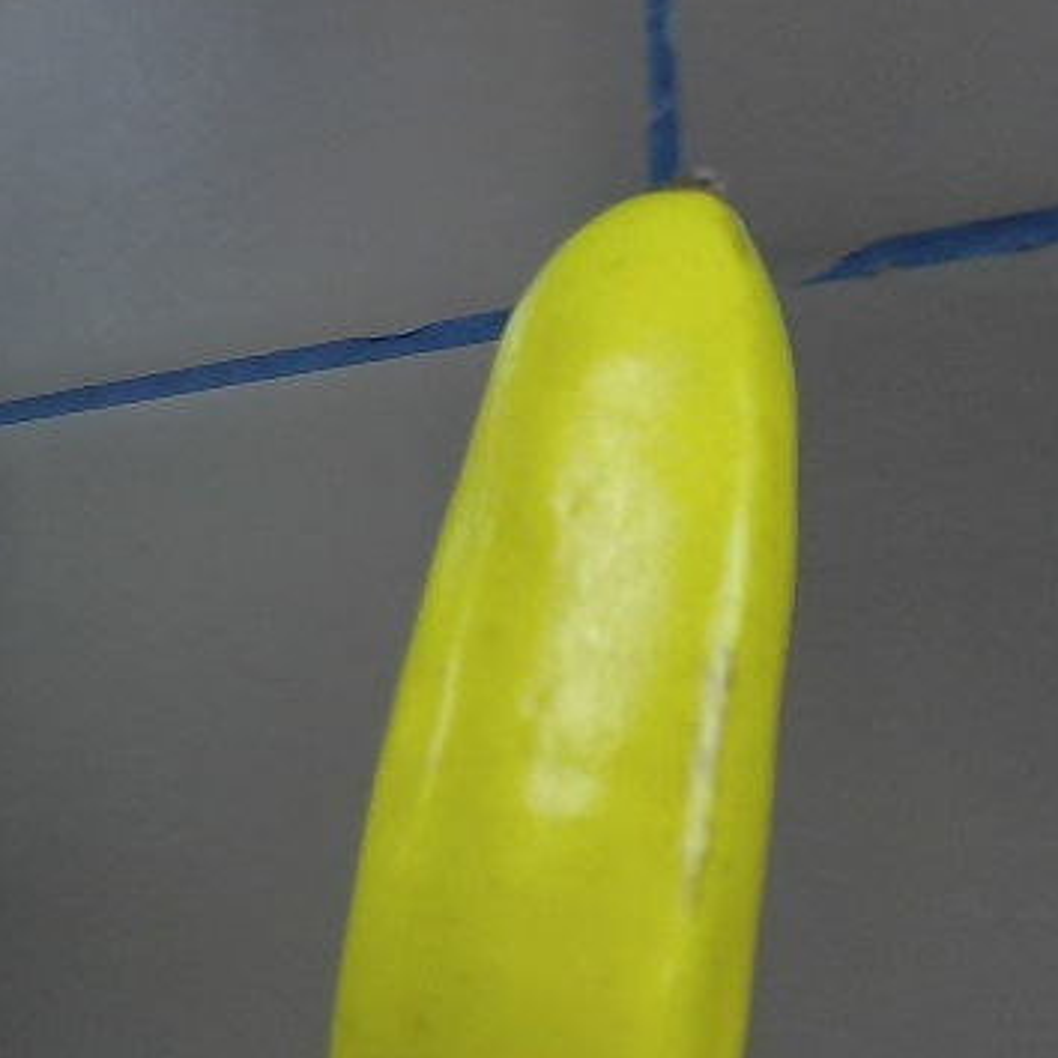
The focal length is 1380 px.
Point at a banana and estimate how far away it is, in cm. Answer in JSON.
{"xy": [539, 1023], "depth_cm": 12.0}
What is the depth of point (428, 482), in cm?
45.5
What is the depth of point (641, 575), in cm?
13.0
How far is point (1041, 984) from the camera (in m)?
0.33
